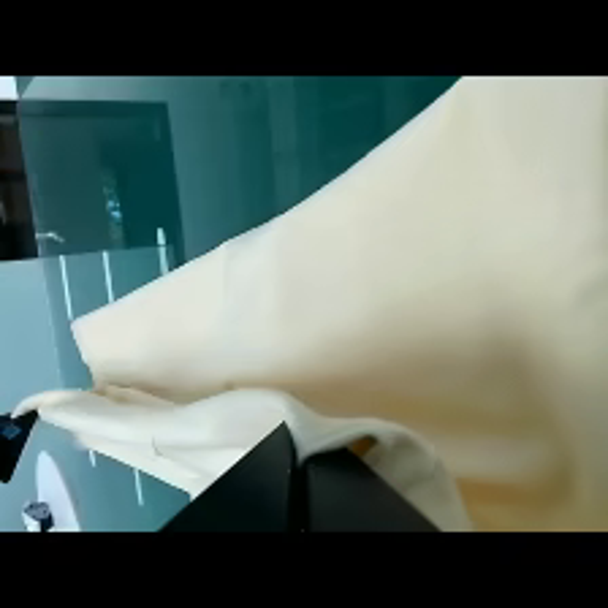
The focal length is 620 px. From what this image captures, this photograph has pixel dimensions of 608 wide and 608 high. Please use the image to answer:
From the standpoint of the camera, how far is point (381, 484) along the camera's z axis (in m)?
0.121

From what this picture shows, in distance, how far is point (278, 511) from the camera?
112 millimetres

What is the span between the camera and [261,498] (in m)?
0.117

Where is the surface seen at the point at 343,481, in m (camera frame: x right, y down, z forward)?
(0.016, 0.028, 0.123)

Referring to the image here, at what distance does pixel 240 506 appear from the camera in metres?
0.113

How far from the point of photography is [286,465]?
0.134 metres

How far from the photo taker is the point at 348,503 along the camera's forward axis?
11.3cm

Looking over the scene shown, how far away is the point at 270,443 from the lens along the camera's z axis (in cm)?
14.6

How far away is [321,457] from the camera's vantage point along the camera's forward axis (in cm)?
13.6

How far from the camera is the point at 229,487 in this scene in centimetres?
12.2
